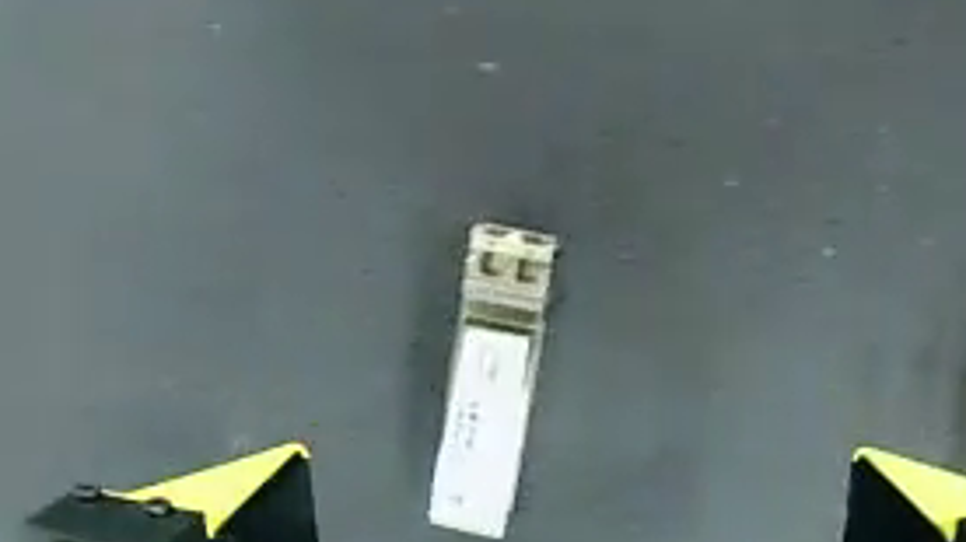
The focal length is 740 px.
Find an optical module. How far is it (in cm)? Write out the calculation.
Position in the image: (491, 379)
Opposite edges: (448, 373), (535, 387)
Span in the image = sqrt((535 - 448)^2 + (387 - 373)^2) = 88 px
True span: about 1.5 cm
Distance from the camera = focal length * true span / span in the image = 740 * 1.5 / 88 = 12.6 cm
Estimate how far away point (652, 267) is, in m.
0.124
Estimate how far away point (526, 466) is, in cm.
12.3
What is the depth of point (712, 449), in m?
0.121
